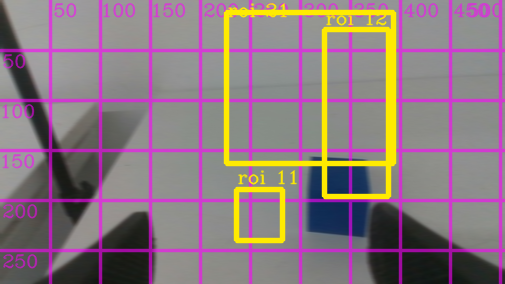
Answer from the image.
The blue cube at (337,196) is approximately 0.050 m in width.
